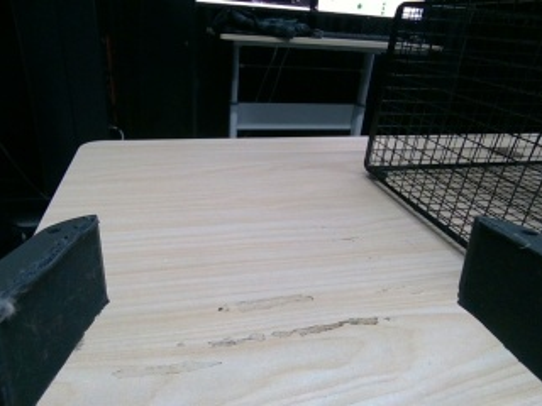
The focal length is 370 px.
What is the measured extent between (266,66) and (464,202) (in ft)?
6.401

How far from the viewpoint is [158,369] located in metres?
0.163

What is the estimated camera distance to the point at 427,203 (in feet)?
1.119

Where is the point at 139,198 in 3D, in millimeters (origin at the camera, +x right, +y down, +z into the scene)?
(-114, -4, 312)

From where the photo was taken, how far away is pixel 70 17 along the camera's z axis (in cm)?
107.4

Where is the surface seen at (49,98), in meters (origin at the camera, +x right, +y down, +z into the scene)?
(-0.719, -0.340, 1.141)

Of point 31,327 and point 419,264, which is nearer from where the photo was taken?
point 31,327

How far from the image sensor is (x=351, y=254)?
0.862ft

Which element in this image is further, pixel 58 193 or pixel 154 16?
pixel 154 16

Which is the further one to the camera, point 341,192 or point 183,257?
point 341,192

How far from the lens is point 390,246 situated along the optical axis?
276mm

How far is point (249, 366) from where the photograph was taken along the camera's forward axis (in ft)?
0.556

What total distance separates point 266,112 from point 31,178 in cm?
119.3

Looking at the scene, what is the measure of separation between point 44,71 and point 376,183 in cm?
115.4

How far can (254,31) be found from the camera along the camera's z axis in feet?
5.550

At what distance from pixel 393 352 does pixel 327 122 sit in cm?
199.4

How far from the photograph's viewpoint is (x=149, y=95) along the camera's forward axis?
6.512 ft

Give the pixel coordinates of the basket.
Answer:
(473, 119)
